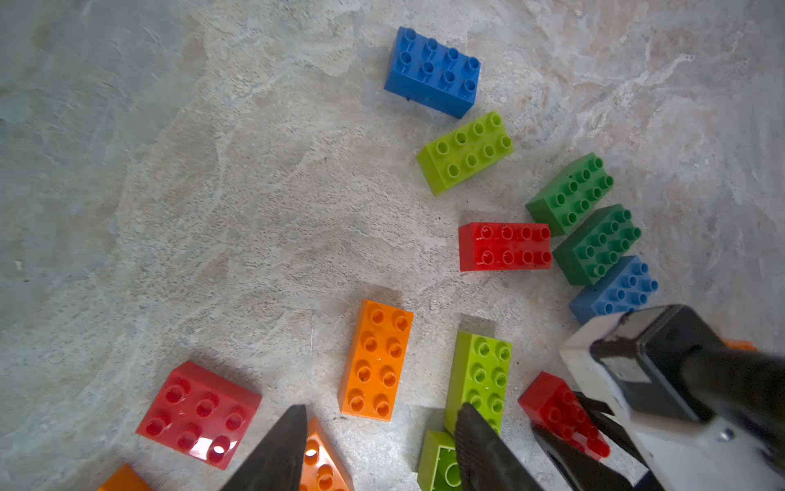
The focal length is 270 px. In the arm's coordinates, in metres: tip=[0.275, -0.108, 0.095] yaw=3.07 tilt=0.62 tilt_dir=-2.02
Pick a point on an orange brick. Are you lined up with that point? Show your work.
Orange brick: pixel (375, 361)
Spot straight below the gripper: (352, 362)
Gap right in the image ≈ 0.013 m
Gap up in the image ≈ 0.000 m
Image right, in the arm's axes = (cos(yaw), sin(yaw)) = (cos(3.07), sin(3.07)) = (-0.997, 0.072)
Image up, in the arm's axes = (-sin(yaw), cos(yaw)) = (-0.072, -0.997)
Move = gap right × image right + gap up × image up = 0.013 × (-0.997, 0.072) + 0.000 × (-0.072, -0.997) = (-0.013, 0.001) m
Goal = tip + move = (0.275, -0.108) + (-0.013, 0.001) = (0.262, -0.107) m
Distance to move = √((-0.013)² + 0.001²) = 0.013 m
Lined up (within 0.02 m)? 0.013 < 0.02, so yes
